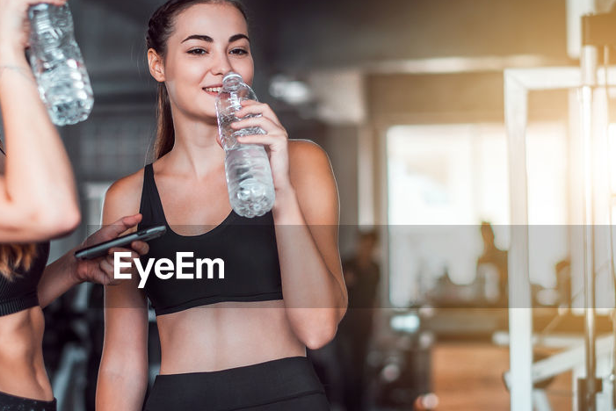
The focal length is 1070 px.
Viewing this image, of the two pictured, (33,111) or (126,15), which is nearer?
(33,111)

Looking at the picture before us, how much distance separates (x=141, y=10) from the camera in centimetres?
755

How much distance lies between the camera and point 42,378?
1350 mm

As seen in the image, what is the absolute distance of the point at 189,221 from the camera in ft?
5.17

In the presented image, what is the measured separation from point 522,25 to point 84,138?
425cm

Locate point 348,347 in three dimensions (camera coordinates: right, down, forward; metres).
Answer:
(0.32, 1.14, 8.58)

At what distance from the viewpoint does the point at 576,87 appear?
2.45m

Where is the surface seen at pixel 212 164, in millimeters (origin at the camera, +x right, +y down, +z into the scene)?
(-146, -62, 1637)

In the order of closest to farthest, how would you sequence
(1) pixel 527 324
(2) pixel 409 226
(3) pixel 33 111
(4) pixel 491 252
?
(3) pixel 33 111, (1) pixel 527 324, (4) pixel 491 252, (2) pixel 409 226

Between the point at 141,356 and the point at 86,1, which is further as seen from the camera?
the point at 86,1

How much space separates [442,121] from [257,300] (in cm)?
1028

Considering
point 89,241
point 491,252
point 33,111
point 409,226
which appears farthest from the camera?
point 409,226

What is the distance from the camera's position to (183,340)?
5.01ft

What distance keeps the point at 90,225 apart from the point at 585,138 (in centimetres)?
786

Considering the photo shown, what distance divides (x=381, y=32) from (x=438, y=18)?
49cm

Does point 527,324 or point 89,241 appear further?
point 527,324

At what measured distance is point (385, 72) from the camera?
1037 cm

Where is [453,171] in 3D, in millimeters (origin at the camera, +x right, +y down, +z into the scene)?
(1638, -377, 12221)

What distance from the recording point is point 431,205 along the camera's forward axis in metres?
12.4

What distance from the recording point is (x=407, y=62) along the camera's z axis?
925 cm

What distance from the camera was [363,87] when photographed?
35.2 ft

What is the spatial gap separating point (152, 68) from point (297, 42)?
7825 mm

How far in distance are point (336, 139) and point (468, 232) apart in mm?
1876
